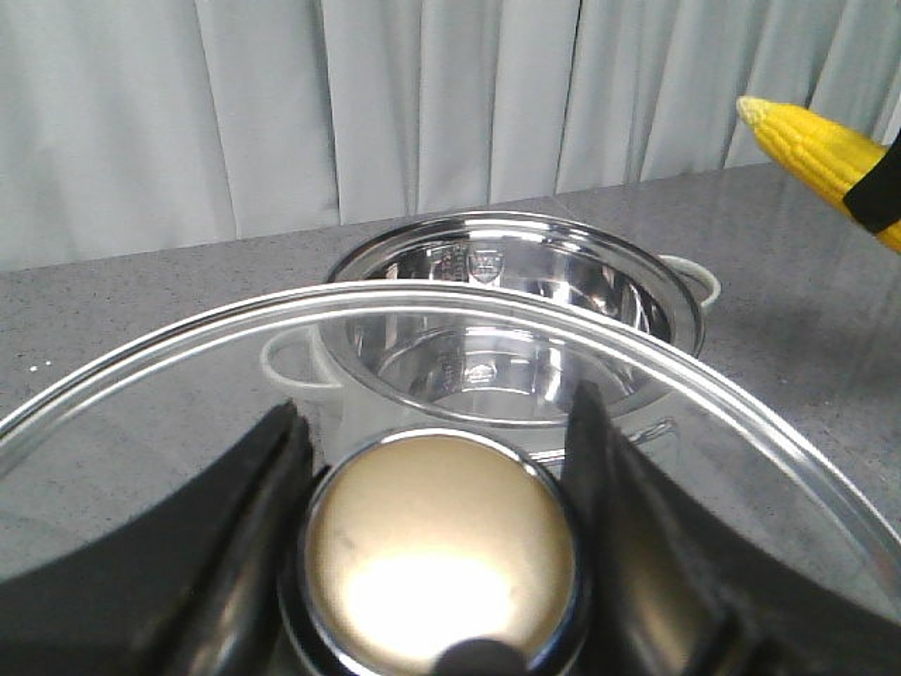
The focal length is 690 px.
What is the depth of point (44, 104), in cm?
63.3
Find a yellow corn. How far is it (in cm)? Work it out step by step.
Location: (821, 151)
Edges: (787, 169), (817, 115)
Size in pixels = √((817 - 787)² + (169 - 115)²) = 62 px
True size ≈ 4.1 cm
Depth = focal length · true size / size in pixels = 690 · 4.1 / 62 = 45.6 cm
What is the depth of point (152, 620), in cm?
6.4
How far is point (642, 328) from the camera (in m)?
0.442
